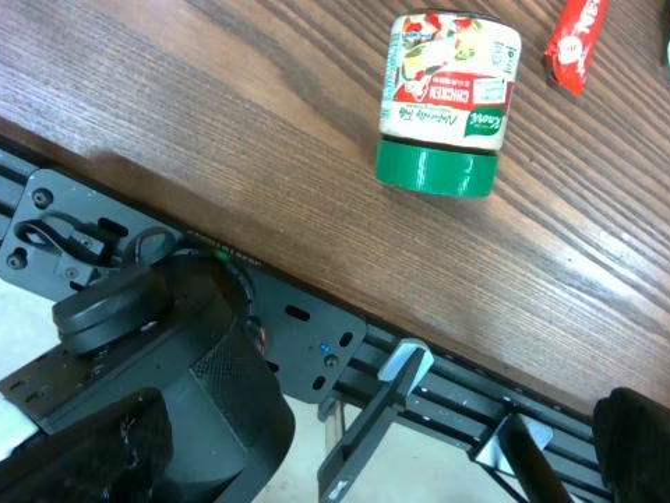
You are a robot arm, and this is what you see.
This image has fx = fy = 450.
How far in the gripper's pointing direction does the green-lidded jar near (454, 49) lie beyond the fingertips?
15.6 centimeters
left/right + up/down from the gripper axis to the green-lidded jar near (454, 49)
right by 3.0 centimeters, then up by 6.4 centimeters
